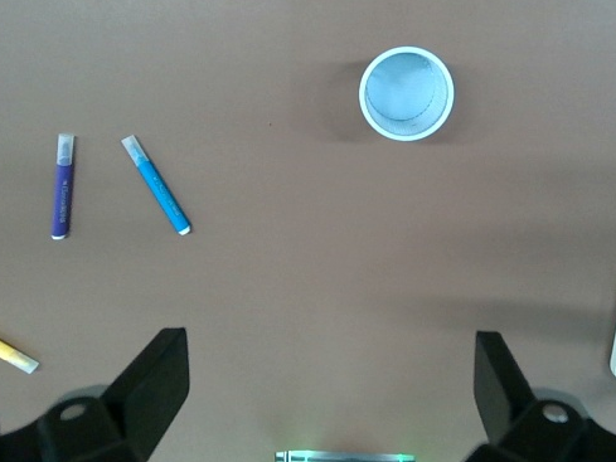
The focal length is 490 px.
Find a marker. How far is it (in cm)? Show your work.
Pixel: (137, 156)
Endpoints: (126, 137), (186, 233)
Size in pixels = sqrt((186 - 126)**2 + (233 - 137)**2) = 113 px
True size ~ 13.4 cm
Distance = focal length * true size / size in pixels = 490 * 13.4 / 113 = 58.1 cm
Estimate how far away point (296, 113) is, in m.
0.566
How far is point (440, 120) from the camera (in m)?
0.511
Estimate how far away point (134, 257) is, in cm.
60.8
